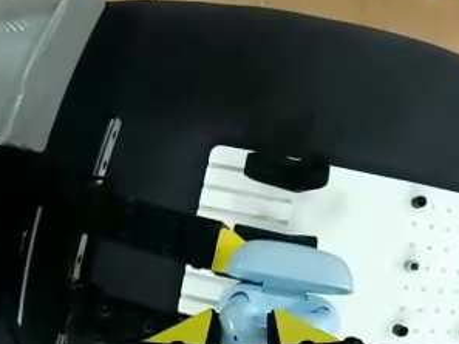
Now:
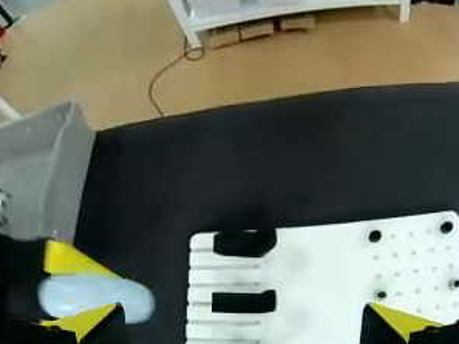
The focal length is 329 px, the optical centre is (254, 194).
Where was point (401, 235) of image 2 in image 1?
[440, 208]
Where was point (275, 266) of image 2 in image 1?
[310, 205]
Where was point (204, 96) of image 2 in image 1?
[208, 0]
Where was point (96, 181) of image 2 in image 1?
[96, 57]
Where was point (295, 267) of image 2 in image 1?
[332, 212]
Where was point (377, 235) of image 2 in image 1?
[422, 201]
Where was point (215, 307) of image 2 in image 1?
hidden
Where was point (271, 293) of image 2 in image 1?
[310, 240]
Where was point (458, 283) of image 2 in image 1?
out of view
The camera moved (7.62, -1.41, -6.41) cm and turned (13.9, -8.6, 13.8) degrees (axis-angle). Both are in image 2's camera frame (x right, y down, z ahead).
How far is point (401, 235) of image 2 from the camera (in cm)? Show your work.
In image 1: (440, 208)
Lens distortion: too large to triangulate
Estimated depth: about 30.9 cm
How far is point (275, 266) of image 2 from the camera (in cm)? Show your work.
In image 1: (310, 205)
Lens distortion: small
Corrected for the turn = (310, 205) rotated by (-13.9, 8.6, -13.8) degrees = (376, 267)
Shift in x = 376 - 275 = 101 px
Pixels from centre = 376 - 254 = 122 px
Depth = (focal length * move right - pixels from centre * move ahead) / shift = (329 * 7.62 - 122 * (-6.41)) / 101 = (2506.98 - (-782.02)) / 101 = 3289 / 101 = 32.6 cm
